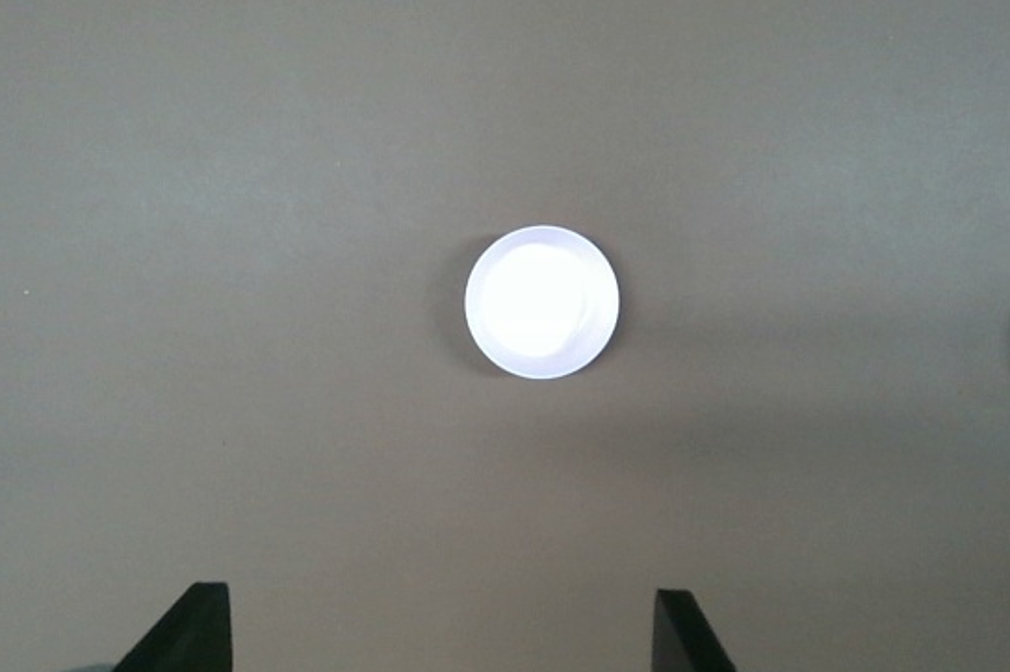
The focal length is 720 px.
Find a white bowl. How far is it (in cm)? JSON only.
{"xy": [541, 301], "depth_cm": 60.1}
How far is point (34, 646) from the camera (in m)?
0.637
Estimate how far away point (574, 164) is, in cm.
58.6
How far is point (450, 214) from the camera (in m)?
0.591
